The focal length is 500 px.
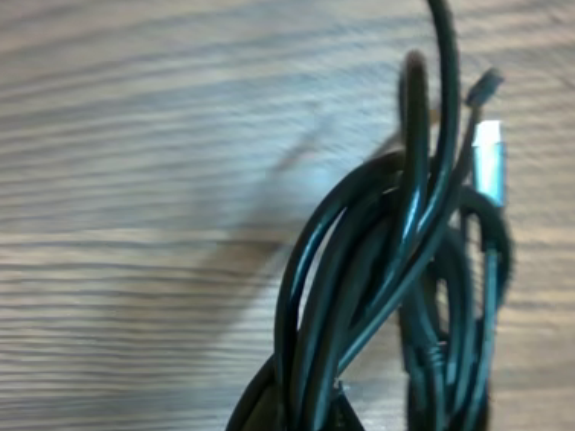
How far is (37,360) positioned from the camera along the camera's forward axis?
21.9cm

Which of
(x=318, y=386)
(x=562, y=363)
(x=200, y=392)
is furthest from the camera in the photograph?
(x=562, y=363)

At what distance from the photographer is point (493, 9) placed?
0.25 metres

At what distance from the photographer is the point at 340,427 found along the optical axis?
2.86 inches

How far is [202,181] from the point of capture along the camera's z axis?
0.23 metres

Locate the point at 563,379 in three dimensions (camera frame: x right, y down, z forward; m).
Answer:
(0.144, 0.086, 0.246)

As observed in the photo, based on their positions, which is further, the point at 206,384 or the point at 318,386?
the point at 206,384

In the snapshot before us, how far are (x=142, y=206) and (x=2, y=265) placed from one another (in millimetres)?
64

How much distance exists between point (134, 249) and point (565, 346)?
221 mm

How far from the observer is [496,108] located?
249 millimetres

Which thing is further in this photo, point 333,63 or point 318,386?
point 333,63

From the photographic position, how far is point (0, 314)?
0.22 m

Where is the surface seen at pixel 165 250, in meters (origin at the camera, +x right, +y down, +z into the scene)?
(-0.055, 0.016, 0.228)

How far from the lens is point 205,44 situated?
235 millimetres

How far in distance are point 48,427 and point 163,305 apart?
7.2cm

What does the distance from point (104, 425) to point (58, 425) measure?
0.063 feet

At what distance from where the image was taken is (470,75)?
0.815 ft
